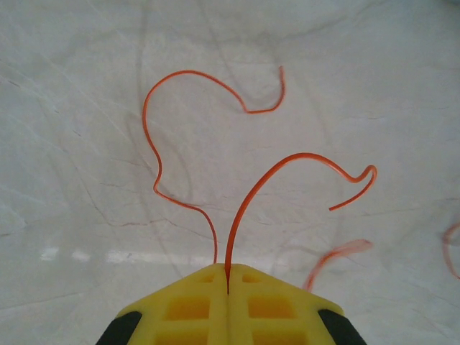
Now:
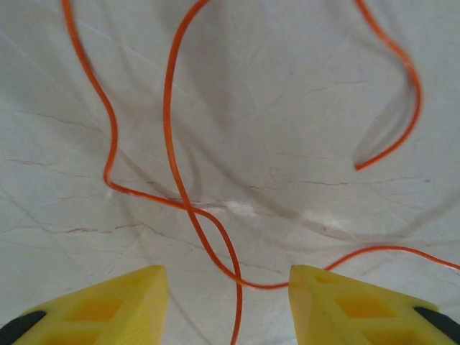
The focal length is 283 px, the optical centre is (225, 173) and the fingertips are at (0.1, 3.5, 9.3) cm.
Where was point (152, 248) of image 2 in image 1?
[169, 234]
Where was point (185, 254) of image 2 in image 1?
[187, 236]
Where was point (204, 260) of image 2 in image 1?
[196, 240]
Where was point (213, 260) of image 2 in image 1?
[202, 240]
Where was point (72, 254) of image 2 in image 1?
[122, 239]
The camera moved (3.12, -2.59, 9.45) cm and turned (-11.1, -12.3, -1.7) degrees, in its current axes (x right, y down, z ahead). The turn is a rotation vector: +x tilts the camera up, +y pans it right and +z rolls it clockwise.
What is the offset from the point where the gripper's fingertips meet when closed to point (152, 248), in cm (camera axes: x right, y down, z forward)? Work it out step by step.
Match in image 1: (169, 234)
Lens distortion: small
With the camera's turn undone = (169, 234) rotated by (11.1, 12.3, 1.7) degrees = (230, 177)
Parallax in x = 230 − 152 = 78 px
Pixels from centre = 230 − 225 = 5 px
Depth = (focal length × move right − pixels from centre × move ahead) / parallax = (283 × 3.12 − 5 × 9.45) / 78 = (882.96 − 47.25) / 78 = 835.71 / 78 = 10.7 cm
Right of the camera = (x − centre x) × depth / focal length = (152 − 225) × 10.7 / 283 = -2.8 cm
Down from the camera = (y − centre y) × depth / focal length = (248 − 173) × 10.7 / 283 = 2.8 cm
Offset = (right, down, depth) − fingertips = (-2.8, 2.8, 10.7) − (0.1, 3.5, 9.3) = (-2.9, -0.7, 1.4) cm
Would the fingertips close on that exact spot? no
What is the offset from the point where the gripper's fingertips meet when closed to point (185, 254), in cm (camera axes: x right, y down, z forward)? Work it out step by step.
Match in image 1: (187, 236)
Lens distortion: small
With the camera's turn undone = (187, 236) rotated by (11.1, 12.3, 1.7) degrees = (247, 180)
Parallax in y = 180 − 254 = -74 px
Pixels from centre = 180 − 173 = 7 px
Depth = (focal length × move down − pixels from centre × move ahead) / parallax = (283 × (-2.59) − 7 × 9.45) / (-74) = (-732.97 − 66.15) / (-74) = -799.12 / (-74) = 10.8 cm
Right of the camera = (x − centre x) × depth / focal length = (185 − 225) × 10.8 / 283 = -1.5 cm
Down from the camera = (y − centre y) × depth / focal length = (254 − 173) × 10.8 / 283 = 3.1 cm
Offset = (right, down, depth) − fingertips = (-1.5, 3.1, 10.8) − (0.1, 3.5, 9.3) = (-1.6, -0.4, 1.5) cm
Would the fingertips close on that exact spot? no
